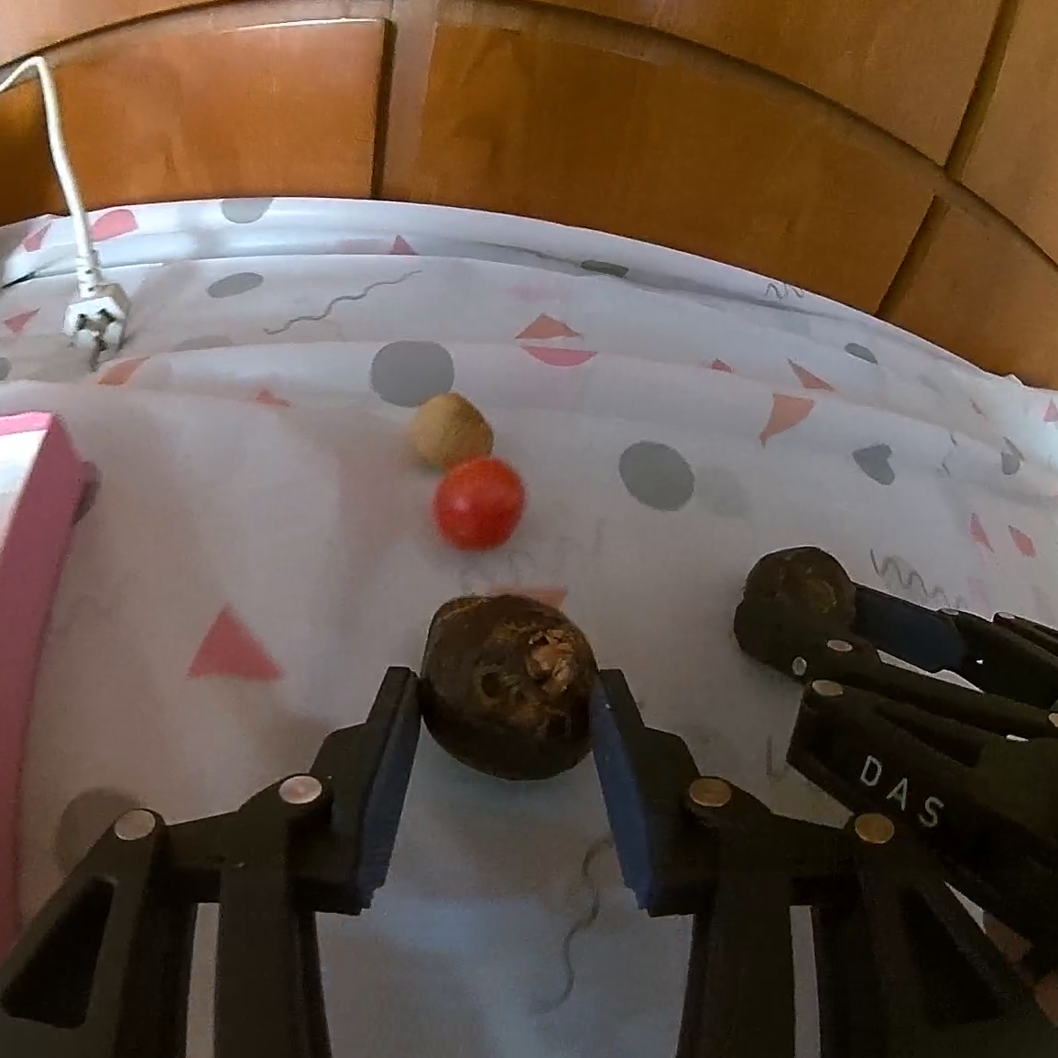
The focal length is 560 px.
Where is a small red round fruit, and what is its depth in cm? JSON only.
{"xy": [478, 496], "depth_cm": 15.4}
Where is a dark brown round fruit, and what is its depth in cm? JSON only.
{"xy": [508, 674], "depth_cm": 11.1}
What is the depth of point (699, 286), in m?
0.319
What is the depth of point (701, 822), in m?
0.068
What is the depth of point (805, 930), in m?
0.102
